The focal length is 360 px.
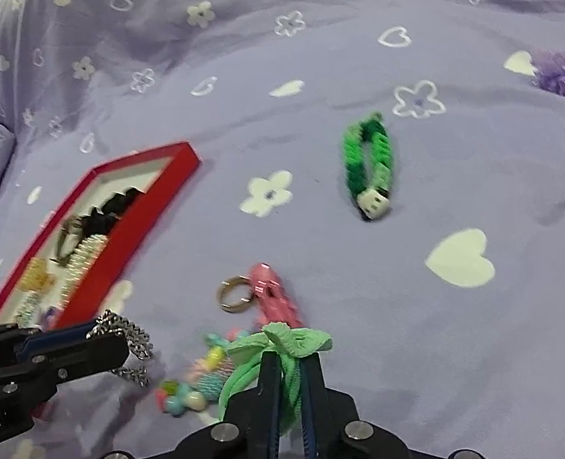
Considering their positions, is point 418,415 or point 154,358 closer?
point 418,415

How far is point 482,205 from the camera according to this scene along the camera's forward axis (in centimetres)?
18.2

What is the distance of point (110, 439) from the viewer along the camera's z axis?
16.1 cm

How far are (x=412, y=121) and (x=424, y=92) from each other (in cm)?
3.7

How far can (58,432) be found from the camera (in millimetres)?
178

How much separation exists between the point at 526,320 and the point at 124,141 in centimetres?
51.0

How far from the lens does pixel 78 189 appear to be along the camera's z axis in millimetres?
433

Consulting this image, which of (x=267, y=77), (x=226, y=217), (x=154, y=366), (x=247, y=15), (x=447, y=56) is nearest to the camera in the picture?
(x=154, y=366)

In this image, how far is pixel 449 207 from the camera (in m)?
0.19

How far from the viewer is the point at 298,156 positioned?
27.6cm

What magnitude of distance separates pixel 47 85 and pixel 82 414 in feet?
2.11

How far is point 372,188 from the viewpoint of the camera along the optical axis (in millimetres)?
210

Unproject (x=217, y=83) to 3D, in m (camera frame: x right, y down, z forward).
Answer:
(-0.083, -0.190, 0.428)

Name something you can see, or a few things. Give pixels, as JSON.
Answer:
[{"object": "green hair tie", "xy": [291, 342]}]

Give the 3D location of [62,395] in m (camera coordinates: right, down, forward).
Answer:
(-0.164, 0.116, 0.204)

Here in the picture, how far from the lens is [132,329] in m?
0.18

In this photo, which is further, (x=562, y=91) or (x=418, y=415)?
(x=562, y=91)

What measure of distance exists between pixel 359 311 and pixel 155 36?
1.700 ft
